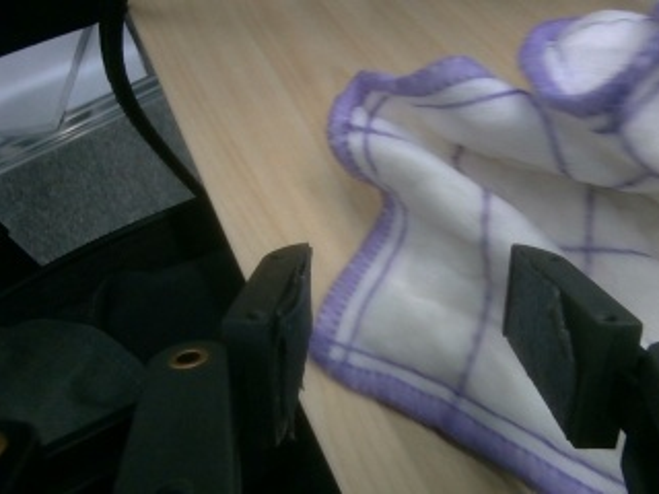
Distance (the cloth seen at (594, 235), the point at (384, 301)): 2.7 inches.
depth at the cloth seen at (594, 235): 5.1 inches.
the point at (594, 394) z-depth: 2.6 inches.
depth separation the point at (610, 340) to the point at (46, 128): 44.7 inches.
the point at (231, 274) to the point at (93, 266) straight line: 5.8 inches.
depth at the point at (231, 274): 11.0 inches.
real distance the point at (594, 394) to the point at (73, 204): 46.9 inches.
